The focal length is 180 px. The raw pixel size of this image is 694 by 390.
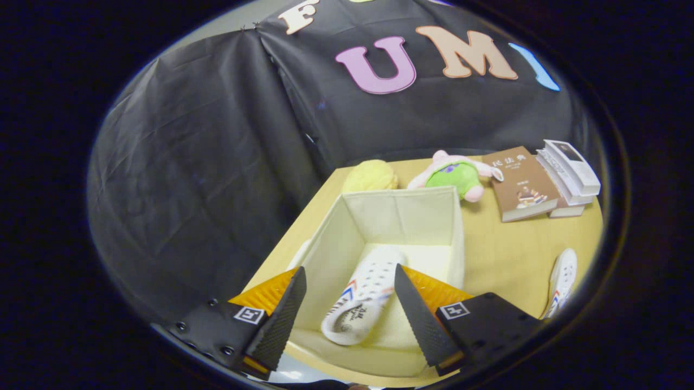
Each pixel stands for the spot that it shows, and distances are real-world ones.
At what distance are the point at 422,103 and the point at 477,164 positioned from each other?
41.0cm

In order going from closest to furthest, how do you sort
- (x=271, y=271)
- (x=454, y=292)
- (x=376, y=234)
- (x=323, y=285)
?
(x=454, y=292)
(x=323, y=285)
(x=376, y=234)
(x=271, y=271)

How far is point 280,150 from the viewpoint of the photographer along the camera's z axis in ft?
2.397

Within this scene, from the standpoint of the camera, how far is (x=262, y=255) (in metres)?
0.657

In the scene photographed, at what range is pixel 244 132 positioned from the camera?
1.881 ft

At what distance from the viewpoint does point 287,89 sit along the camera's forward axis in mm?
680

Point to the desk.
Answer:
[514, 254]

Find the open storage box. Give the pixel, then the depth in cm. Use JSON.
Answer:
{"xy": [401, 217], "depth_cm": 29.0}

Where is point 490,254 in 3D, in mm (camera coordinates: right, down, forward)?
(270, 118, 251)

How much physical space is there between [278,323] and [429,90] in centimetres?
80.9

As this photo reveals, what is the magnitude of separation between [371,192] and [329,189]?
446 millimetres

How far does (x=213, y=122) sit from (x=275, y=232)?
0.603 metres

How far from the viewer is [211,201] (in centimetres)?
49.6

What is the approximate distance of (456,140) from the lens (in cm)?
61.6

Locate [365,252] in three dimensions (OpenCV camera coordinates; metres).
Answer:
(0.030, 0.122, 0.362)

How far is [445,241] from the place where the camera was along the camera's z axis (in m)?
0.294

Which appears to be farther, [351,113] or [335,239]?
[351,113]

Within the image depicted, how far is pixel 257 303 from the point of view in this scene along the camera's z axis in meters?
0.079

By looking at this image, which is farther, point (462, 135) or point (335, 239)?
point (462, 135)
